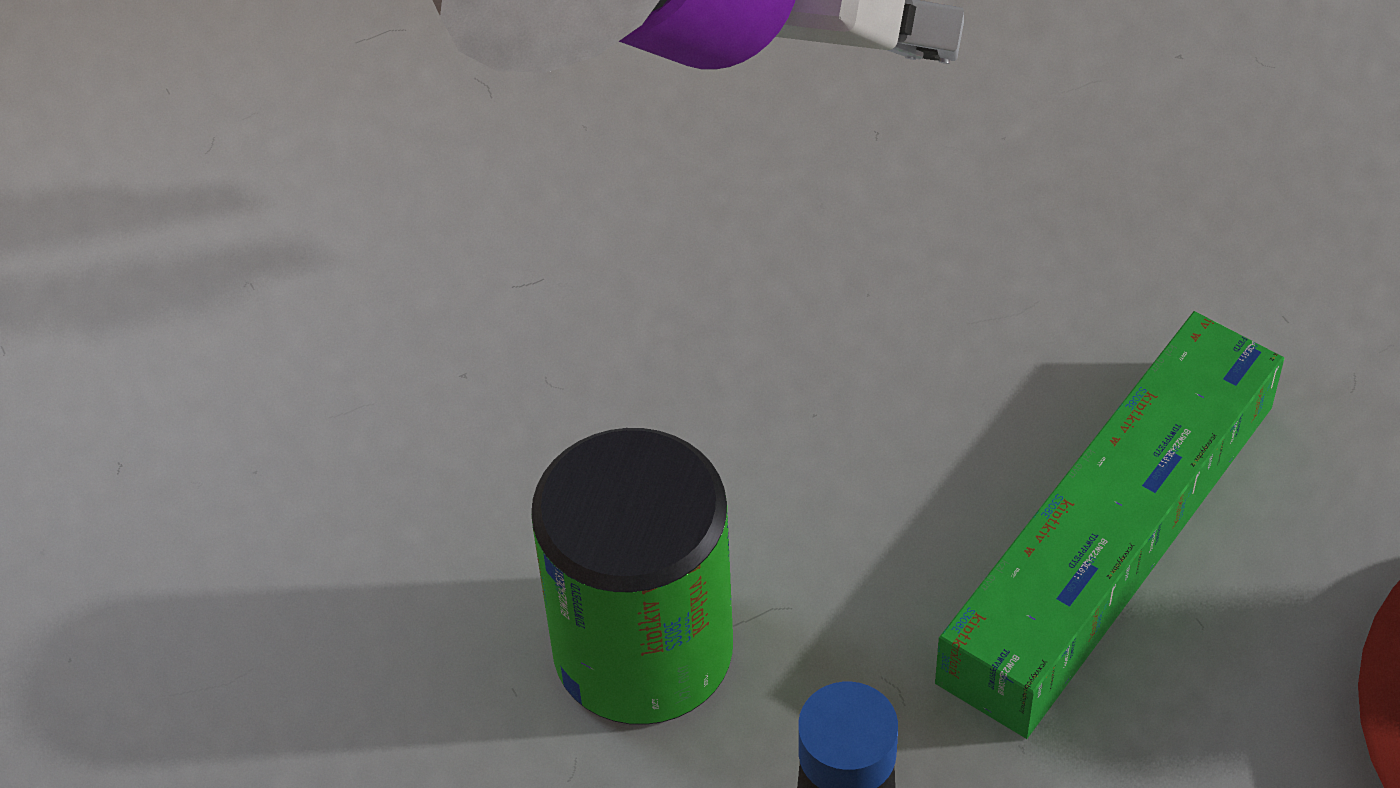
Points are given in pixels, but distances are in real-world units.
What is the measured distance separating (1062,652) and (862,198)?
278 millimetres

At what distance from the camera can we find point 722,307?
3.808 feet

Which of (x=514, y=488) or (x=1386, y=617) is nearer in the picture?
(x=1386, y=617)

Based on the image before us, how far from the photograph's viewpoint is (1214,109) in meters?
1.22

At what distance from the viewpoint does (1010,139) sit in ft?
3.98

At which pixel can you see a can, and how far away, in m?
(635, 574), 0.949 m

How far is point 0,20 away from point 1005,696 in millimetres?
622

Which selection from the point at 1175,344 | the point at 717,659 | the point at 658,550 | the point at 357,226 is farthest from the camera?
the point at 357,226

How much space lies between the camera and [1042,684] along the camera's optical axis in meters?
1.00

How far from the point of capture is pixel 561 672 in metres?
1.03

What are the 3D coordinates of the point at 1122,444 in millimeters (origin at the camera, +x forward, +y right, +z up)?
(1063, 175, -21)

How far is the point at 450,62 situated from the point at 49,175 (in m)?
0.20

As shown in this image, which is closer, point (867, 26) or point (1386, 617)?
point (867, 26)

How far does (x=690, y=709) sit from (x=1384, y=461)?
31.9 cm

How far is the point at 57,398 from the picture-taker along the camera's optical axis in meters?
1.14

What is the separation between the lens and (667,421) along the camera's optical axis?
3.689 ft

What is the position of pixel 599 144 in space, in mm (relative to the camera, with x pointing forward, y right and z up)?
(1221, -48, 118)

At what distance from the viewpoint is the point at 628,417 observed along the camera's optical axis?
1126 millimetres
